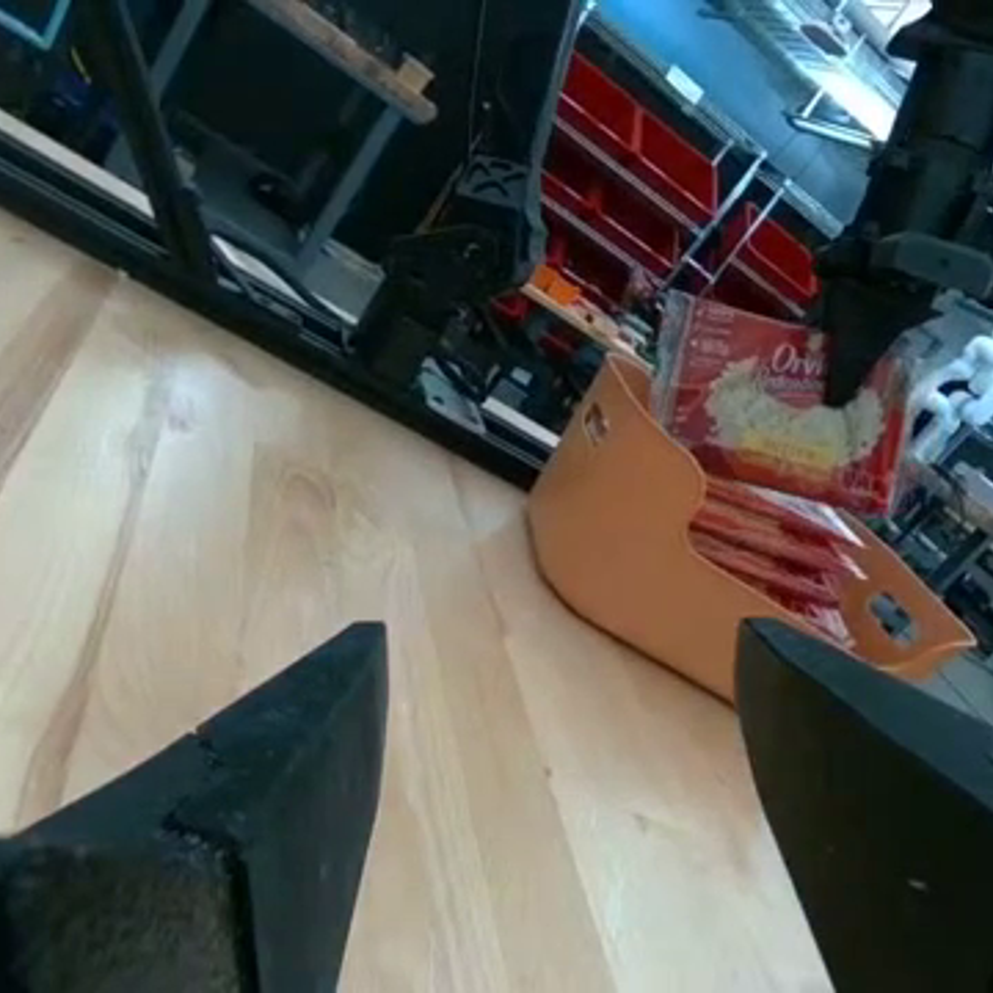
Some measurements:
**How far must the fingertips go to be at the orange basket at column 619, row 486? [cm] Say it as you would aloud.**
thirty-nine centimetres

